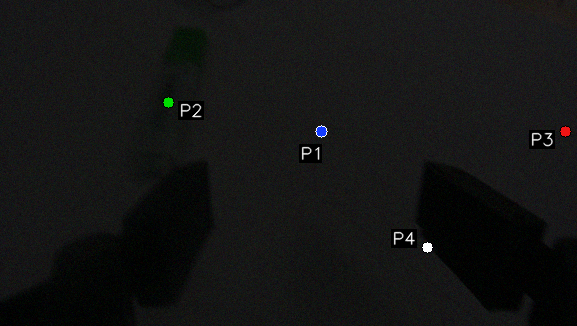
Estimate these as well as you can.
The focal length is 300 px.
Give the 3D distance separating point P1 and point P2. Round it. roughly 9 cm
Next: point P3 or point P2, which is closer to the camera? Point P2 is in front.
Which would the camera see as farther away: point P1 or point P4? That's point P1.
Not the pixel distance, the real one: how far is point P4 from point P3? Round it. Straight line: 15 cm.
